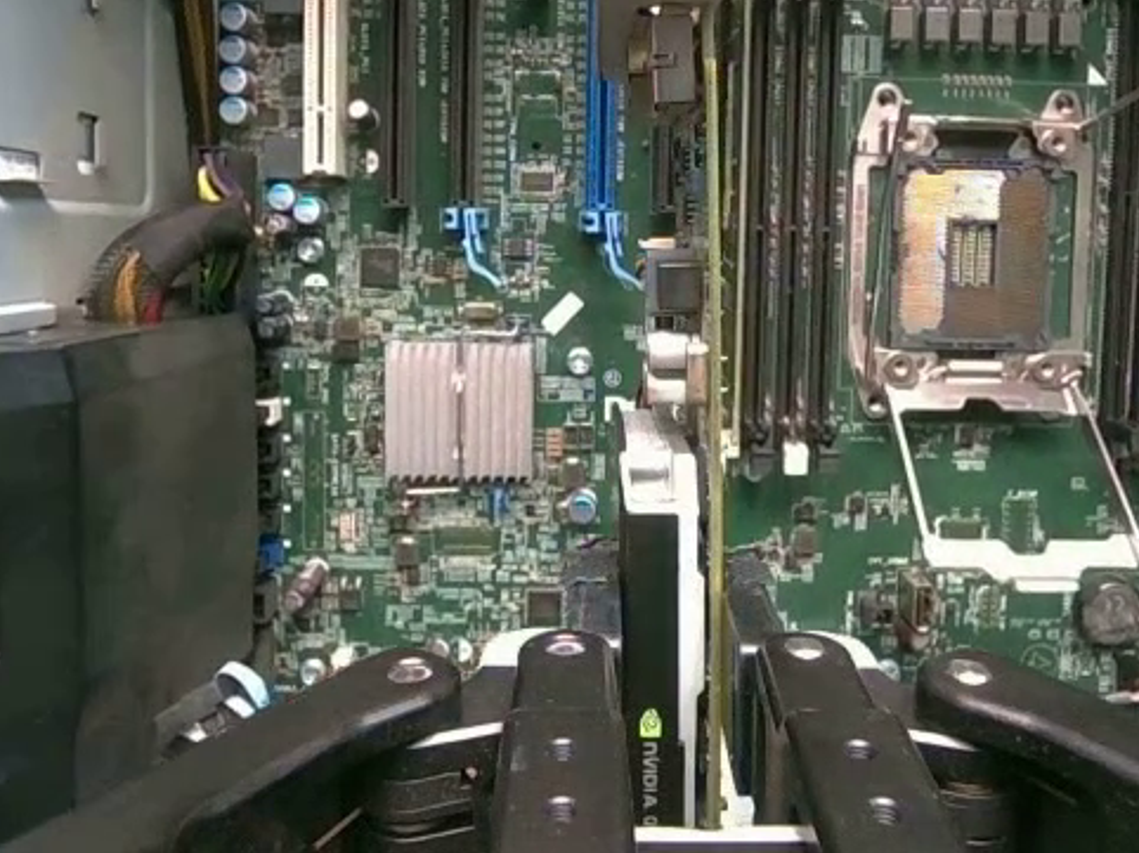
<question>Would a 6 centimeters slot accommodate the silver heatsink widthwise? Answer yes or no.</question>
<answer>Yes</answer>
